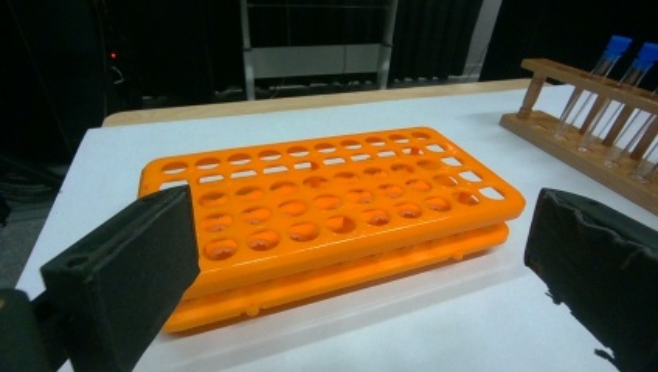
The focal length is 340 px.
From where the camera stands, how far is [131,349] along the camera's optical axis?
63mm

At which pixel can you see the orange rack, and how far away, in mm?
(326, 210), 208 mm

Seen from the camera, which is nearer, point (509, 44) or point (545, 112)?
point (545, 112)

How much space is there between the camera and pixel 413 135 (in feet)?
1.004

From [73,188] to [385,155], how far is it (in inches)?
10.56

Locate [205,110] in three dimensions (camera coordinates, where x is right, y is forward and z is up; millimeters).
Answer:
(-178, 484, 110)

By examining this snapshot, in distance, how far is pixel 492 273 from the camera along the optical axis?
0.236m

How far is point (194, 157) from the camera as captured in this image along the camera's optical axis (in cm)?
25.0

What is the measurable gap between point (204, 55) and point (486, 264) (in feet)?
5.219

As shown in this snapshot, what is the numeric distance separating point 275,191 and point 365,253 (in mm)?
75

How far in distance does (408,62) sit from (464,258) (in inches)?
96.62

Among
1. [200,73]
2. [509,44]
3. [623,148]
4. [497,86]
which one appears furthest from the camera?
[200,73]

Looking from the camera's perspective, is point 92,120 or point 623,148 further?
point 92,120

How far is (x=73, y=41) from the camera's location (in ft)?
3.603

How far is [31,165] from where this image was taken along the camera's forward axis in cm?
112.6

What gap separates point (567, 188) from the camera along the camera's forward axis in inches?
13.01

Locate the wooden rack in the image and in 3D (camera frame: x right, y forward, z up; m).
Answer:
[590, 146], at (0.293, 0.376, 0.045)

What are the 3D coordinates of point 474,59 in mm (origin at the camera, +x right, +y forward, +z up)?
(1153, 2672, 1015)

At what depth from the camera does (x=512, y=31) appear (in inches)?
53.93
